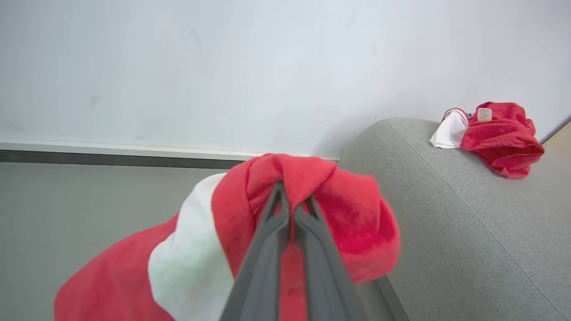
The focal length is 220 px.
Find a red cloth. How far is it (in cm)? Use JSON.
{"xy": [500, 139], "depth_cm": 40.9}
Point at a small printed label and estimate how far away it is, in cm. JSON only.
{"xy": [484, 112], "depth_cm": 45.1}
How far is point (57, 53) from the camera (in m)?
0.39
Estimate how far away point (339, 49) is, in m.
0.54
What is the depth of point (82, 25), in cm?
37.6
